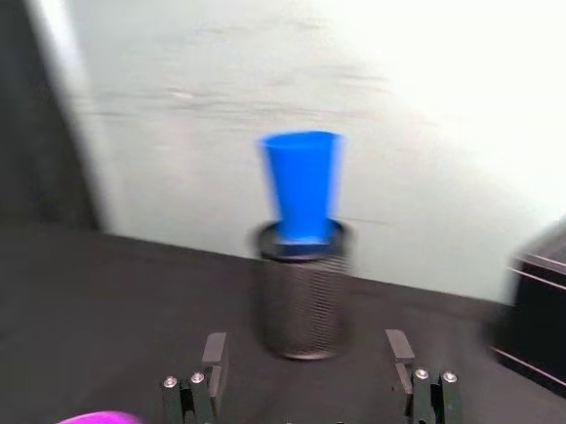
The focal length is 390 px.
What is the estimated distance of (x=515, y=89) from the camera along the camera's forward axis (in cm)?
51.7

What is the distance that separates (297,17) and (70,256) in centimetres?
50.2

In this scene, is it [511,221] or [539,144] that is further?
[511,221]

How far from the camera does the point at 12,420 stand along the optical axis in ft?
0.924

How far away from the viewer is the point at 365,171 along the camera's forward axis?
658 mm

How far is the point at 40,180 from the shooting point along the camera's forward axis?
2.666 feet

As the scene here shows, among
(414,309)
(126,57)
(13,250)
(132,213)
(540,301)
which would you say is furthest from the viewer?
(132,213)

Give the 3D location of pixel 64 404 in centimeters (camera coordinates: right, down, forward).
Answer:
(-17.2, 15.1, 29.3)

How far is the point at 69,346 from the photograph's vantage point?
0.357 meters

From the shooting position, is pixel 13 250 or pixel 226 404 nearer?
pixel 226 404

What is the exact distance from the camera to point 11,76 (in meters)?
0.740

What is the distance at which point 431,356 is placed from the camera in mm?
314

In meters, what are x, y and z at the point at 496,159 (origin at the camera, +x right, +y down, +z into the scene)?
(0.309, -0.076, 0.559)

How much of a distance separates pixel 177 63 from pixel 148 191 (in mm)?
323

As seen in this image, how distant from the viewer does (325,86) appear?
2.087 feet

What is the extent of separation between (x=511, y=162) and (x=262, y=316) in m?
0.437

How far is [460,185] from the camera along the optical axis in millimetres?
595

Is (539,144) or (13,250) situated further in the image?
(13,250)

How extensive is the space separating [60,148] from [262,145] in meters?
0.725

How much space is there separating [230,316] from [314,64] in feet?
1.433

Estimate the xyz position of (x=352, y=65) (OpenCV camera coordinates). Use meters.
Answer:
(0.109, -0.228, 0.605)

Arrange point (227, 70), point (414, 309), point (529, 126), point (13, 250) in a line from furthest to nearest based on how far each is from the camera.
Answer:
point (227, 70) > point (13, 250) > point (529, 126) > point (414, 309)

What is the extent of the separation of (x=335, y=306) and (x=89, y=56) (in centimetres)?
84.8
